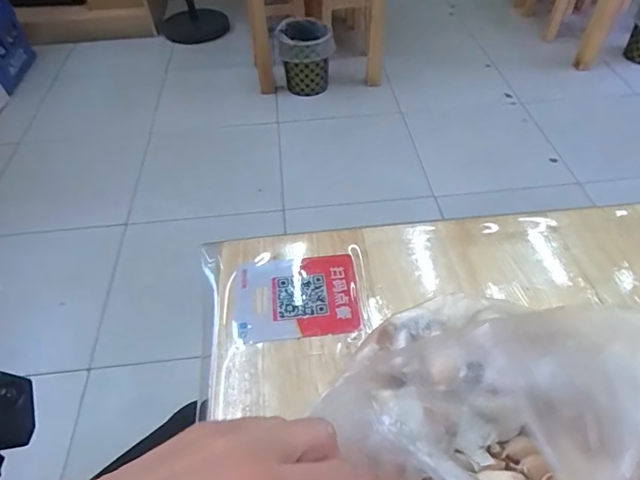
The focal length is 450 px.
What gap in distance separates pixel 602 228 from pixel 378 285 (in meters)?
0.195

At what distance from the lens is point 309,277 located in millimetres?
345

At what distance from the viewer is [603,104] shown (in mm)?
2147

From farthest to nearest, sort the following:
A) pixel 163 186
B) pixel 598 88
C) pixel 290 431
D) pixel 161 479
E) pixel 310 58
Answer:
pixel 598 88 > pixel 310 58 > pixel 163 186 > pixel 290 431 > pixel 161 479

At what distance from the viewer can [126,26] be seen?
2.515 metres

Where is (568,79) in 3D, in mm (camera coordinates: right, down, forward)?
(1182, -760, 2130)

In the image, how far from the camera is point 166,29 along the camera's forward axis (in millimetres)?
2526

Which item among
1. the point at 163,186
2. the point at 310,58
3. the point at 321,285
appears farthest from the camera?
the point at 310,58

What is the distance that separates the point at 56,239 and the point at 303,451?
1.647 metres

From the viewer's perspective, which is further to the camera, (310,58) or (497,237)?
(310,58)

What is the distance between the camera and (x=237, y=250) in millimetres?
369

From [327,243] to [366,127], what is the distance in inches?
66.82

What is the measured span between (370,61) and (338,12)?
40.1cm

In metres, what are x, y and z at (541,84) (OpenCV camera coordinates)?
(1.040, -0.731, 2.106)

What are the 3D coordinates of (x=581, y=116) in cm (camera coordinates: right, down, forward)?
(123.5, -58.0, 211.4)

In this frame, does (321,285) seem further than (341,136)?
No

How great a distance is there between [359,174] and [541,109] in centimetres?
89.9

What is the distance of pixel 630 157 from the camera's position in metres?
2.090

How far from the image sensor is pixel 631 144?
2108mm

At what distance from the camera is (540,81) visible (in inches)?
83.11

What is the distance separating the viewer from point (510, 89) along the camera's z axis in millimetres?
2139

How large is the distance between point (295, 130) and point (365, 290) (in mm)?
1723

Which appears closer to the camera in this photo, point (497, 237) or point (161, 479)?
point (161, 479)
